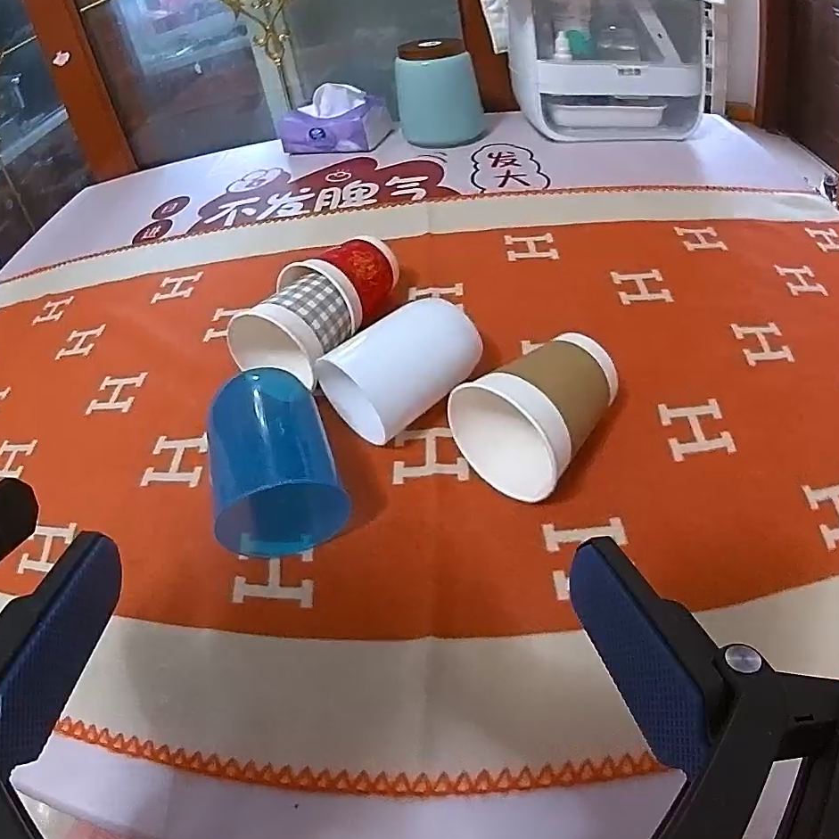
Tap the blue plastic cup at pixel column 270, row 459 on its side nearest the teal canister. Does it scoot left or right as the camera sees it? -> left
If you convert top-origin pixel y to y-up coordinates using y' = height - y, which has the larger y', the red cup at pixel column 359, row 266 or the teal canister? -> the teal canister
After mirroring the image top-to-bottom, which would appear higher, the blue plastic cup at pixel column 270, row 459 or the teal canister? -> the blue plastic cup
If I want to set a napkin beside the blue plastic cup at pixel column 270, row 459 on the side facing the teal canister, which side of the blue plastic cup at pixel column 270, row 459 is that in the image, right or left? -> right
